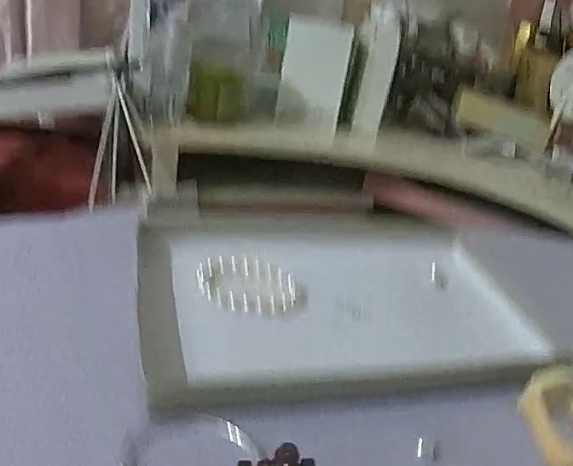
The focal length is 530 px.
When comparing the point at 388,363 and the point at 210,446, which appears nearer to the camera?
the point at 210,446

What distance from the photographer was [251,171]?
88.4cm

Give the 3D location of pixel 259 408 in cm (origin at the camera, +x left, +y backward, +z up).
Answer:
(1.5, -28.1, -9.7)

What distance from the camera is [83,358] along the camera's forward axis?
0.978 ft

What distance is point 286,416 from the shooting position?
28.0 centimetres

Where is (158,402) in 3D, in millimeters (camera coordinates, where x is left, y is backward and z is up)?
(68, -259, -87)

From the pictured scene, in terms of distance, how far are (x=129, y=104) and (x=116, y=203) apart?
0.472 ft

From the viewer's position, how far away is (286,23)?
85.1cm

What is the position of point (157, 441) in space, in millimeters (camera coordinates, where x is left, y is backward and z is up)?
(68, -250, -106)

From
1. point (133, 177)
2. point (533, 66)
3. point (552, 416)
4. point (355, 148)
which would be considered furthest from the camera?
point (533, 66)

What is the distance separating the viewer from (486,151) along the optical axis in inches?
39.90

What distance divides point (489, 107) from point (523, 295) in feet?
2.327

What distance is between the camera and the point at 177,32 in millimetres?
738

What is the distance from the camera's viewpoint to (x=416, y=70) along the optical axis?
1104 mm

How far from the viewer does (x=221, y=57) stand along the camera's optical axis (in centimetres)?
82.2

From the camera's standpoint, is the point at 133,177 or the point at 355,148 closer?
the point at 133,177

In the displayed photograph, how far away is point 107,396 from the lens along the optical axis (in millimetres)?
274

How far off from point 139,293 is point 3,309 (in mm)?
109

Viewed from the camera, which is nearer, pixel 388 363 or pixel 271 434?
pixel 271 434

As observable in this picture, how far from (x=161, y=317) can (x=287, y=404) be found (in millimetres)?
111

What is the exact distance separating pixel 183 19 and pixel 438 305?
575 mm

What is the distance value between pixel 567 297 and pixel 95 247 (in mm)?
450

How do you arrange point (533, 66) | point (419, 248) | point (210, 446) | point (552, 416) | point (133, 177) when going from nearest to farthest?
point (210, 446) → point (552, 416) → point (419, 248) → point (133, 177) → point (533, 66)
